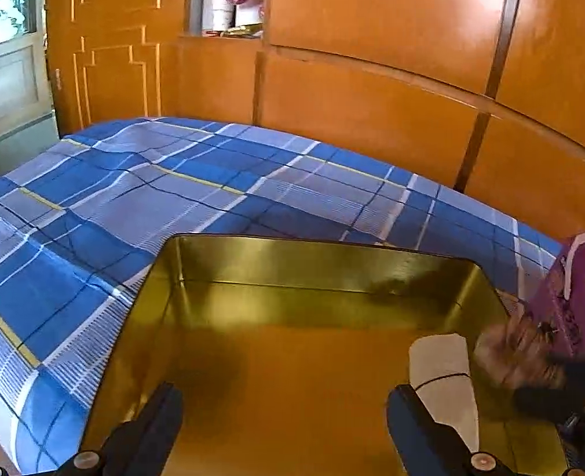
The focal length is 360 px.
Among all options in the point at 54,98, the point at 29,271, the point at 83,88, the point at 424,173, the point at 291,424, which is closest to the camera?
the point at 291,424

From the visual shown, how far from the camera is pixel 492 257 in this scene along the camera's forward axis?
388 millimetres

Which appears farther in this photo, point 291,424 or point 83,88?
point 83,88

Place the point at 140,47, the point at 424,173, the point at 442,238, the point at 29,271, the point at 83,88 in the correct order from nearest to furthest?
the point at 29,271
the point at 442,238
the point at 424,173
the point at 140,47
the point at 83,88

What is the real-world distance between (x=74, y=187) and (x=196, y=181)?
0.181m

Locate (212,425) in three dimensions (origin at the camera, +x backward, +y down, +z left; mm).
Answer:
(-206, 122, 53)

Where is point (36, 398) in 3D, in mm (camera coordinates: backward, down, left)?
(-196, 113, 195)

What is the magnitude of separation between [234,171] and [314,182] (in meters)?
0.113

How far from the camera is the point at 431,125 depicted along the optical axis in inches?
20.46

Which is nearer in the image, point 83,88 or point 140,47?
point 140,47

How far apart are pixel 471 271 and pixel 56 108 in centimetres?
200.3

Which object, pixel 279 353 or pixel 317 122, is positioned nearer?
pixel 279 353

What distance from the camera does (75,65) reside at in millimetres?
1287

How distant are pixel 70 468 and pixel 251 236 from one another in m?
0.237

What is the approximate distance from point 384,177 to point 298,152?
14.1 centimetres

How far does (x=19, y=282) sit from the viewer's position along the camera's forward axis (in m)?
0.282

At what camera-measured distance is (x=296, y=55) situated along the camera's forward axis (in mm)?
564

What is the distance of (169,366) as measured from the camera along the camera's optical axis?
23.9cm

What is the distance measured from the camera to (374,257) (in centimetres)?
29.9

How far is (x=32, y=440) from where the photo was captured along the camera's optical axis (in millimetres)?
180

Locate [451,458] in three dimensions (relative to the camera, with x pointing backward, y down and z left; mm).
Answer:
(-68, 52, -40)

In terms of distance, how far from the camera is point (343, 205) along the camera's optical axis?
0.438 metres

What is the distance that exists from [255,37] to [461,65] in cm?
36.7
